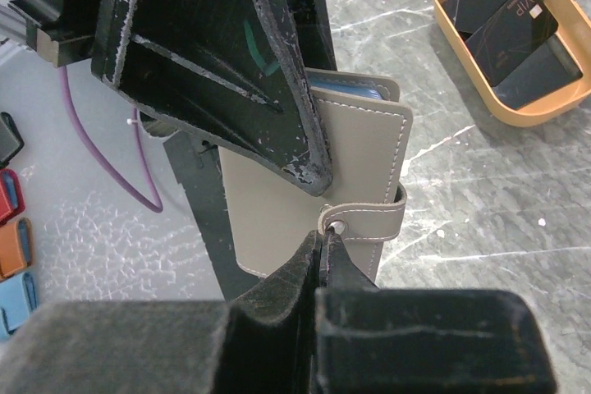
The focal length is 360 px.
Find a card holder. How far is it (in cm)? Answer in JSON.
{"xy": [6, 205], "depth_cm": 52.9}
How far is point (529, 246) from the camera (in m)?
0.340
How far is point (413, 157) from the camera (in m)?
0.385
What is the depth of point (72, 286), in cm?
49.4
